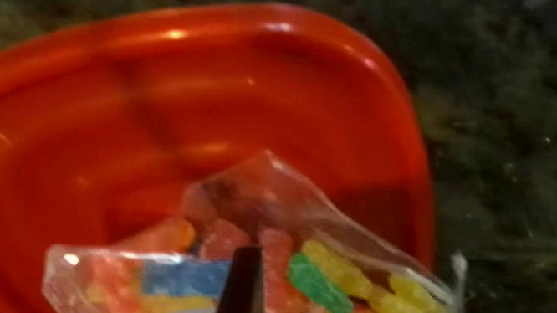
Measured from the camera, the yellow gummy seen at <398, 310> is 19.2 centimeters away.
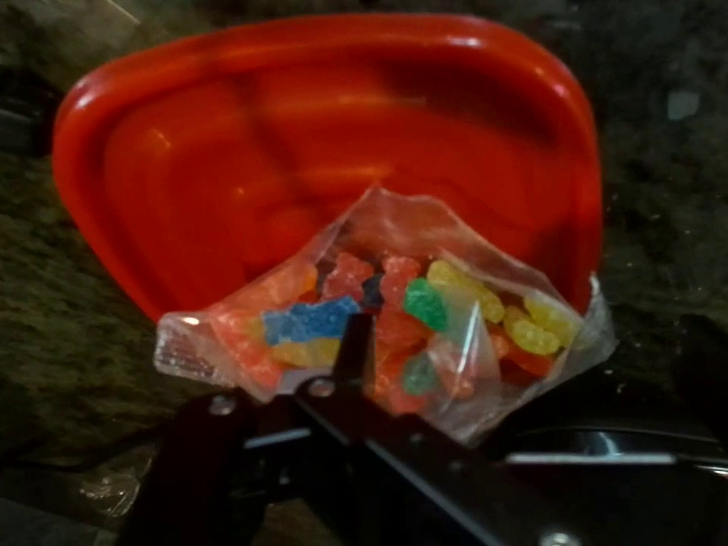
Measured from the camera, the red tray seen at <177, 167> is 16.7 centimeters away.
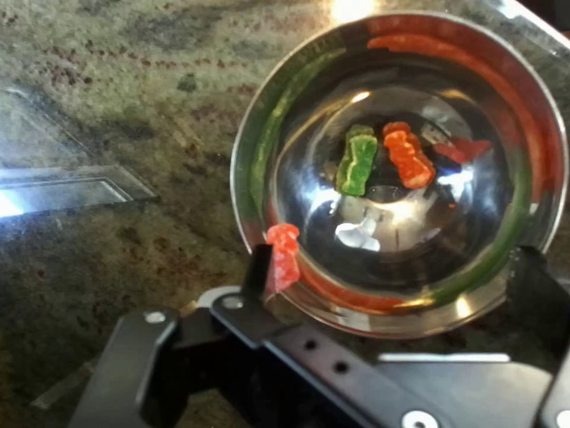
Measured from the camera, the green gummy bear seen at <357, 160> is 20.2 centimeters away.
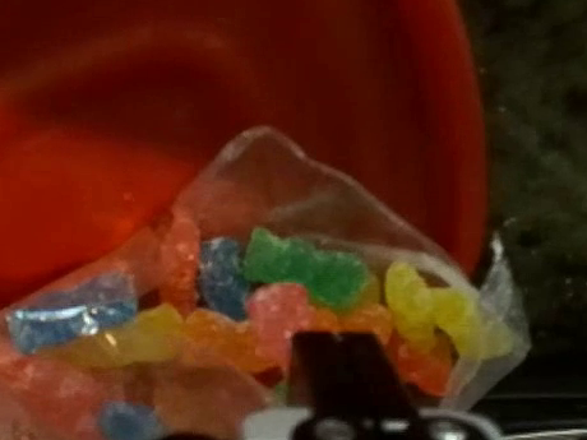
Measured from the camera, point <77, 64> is 19.3 centimeters away.
